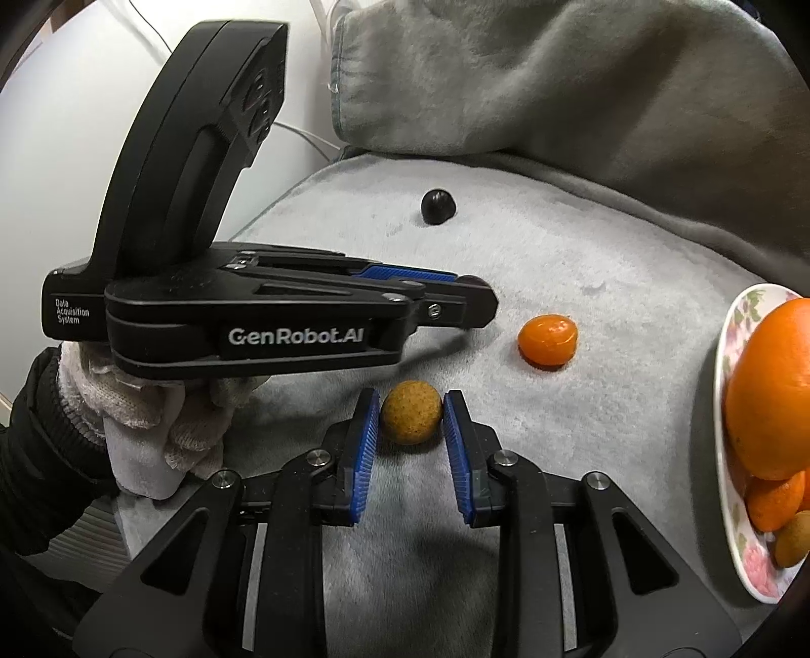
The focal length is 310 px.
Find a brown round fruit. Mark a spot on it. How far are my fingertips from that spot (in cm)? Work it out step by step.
Where the fingertips would meet: at (410, 405), depth ~ 12.9 cm
Brown round fruit: at (411, 407), depth ~ 11.9 cm
Forward = object depth - fingertip depth = 11.9 - 12.9 = -1.0 cm
Right of the fingertips ~ 0.1 cm
Down from the fingertips ~ -0.2 cm
Straight-line distance = sqrt(forward**2 + right**2 + down**2) = sqrt((-1.0)**2 + 0.1**2 + (-0.2)**2) = 1.0 cm
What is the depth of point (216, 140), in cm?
6.3
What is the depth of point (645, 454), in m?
0.096
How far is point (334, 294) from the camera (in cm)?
7.6
